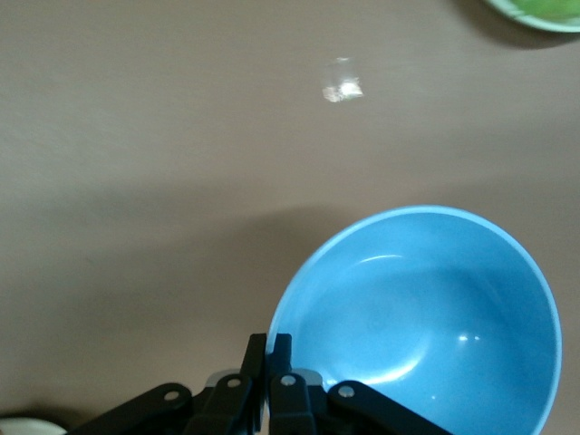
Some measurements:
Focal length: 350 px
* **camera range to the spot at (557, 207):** 28.9 cm.
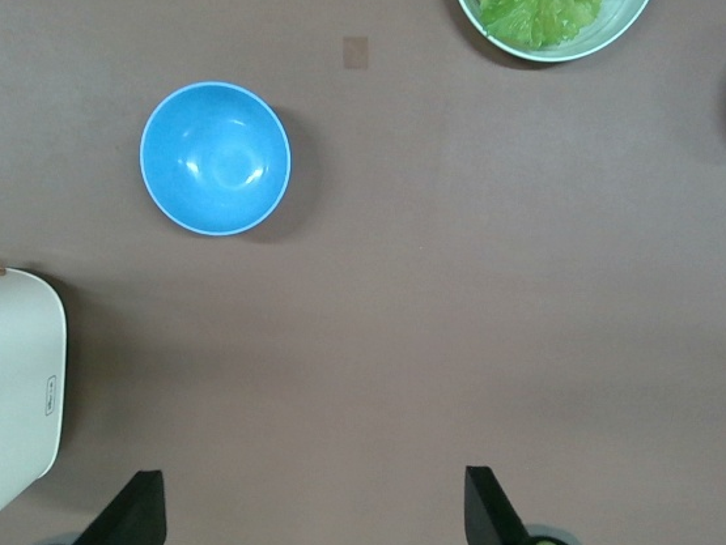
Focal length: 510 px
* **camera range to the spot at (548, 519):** 57.7 cm.
